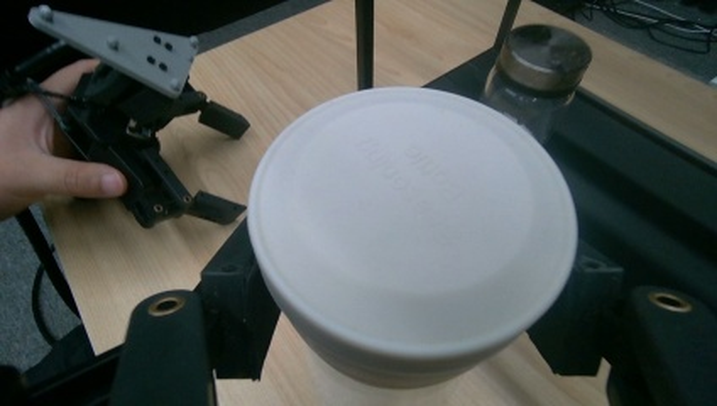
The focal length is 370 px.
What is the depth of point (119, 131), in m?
0.23
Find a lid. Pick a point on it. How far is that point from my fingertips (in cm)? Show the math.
Where the fingertips would meet: pixel (387, 232), depth ≈ 11.2 cm
Lid: pixel (547, 54), depth ≈ 21.9 cm
Ahead = object depth - fingertip depth = 21.9 - 11.2 = 10.7 cm
Right of the fingertips ≈ 10.5 cm
Down from the fingertips ≈ -9.8 cm
Distance = √(ahead² + right² + down²) = √(10.7² + 10.5² + (-9.8)²) = 17.9 cm
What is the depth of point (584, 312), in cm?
6.9
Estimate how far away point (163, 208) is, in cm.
23.0
